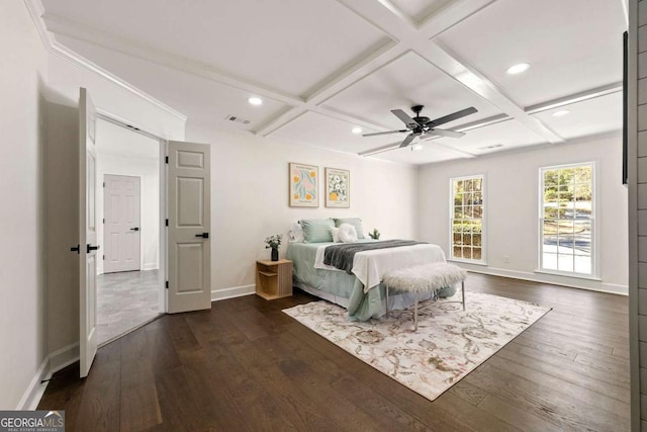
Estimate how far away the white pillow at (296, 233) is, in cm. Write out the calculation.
Endpoints: (295, 222), (295, 242)
Actual span: about 35.2 cm
Span in pixels = 242 - 222 = 20 px
Focal length: about 270 px
Distance = focal length * actual span / span in pixels = 270 * 35.2 / 20 = 475.2 cm
